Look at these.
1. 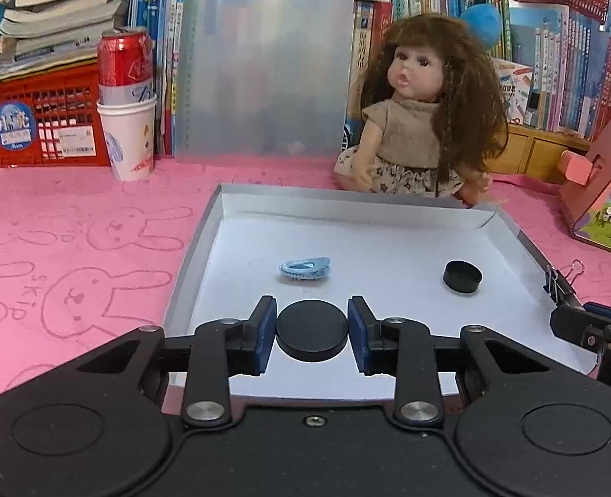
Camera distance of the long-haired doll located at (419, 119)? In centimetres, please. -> 38.8 centimeters
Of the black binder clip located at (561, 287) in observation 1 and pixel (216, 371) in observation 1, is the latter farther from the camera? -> No
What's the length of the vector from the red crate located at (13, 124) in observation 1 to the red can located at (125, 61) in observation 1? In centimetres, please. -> 26.0 centimeters
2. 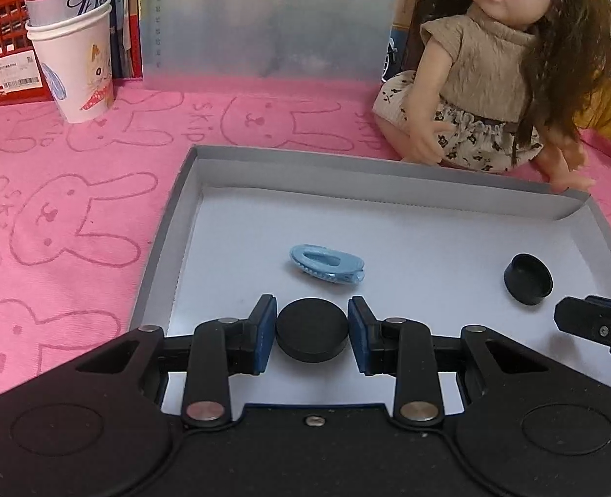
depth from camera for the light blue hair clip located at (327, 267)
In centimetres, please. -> 18.5 centimeters
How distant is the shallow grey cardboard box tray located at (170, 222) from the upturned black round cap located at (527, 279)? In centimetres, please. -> 20.9 centimeters
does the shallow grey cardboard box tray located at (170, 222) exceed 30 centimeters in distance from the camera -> No
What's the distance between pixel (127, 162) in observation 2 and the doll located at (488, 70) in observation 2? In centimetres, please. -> 27.7 centimeters
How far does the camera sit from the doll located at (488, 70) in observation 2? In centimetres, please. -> 22.8 centimeters
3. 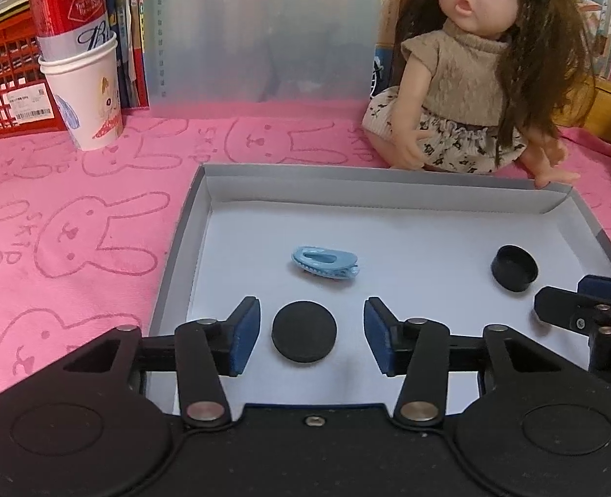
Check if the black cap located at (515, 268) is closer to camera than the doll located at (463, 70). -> Yes
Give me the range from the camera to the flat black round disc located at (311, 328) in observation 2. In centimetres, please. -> 16.1 centimeters
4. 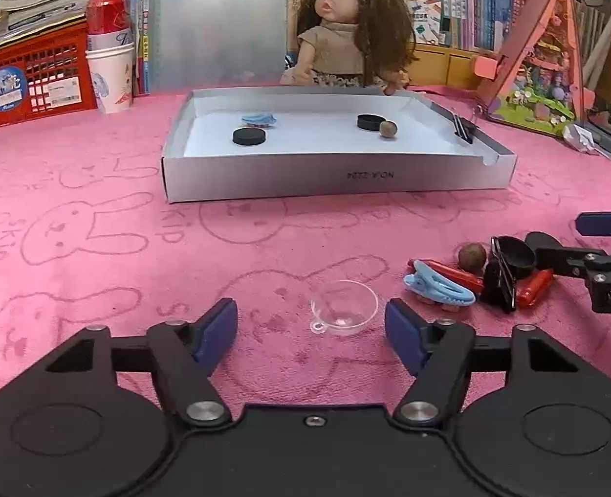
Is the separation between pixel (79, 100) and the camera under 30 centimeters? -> No
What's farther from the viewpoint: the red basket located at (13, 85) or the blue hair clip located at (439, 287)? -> The red basket
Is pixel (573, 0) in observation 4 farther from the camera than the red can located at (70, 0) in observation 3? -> Yes
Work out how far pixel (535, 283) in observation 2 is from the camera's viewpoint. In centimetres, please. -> 19.5 centimeters
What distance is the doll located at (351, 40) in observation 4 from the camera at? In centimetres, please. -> 47.0 centimeters
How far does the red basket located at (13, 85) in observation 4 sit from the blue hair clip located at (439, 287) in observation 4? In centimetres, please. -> 67.8 centimeters
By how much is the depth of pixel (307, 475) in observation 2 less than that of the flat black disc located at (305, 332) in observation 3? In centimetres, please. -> 13.6 centimeters
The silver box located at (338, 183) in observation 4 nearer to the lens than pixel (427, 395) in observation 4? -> No
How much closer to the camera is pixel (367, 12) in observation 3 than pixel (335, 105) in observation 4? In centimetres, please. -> 15.7 centimeters
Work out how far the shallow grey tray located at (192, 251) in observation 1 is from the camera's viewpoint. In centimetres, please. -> 25.6 centimeters
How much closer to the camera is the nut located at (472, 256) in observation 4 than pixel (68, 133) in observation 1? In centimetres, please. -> 21.1 centimeters
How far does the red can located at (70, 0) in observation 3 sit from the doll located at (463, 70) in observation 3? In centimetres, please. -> 31.9 centimeters
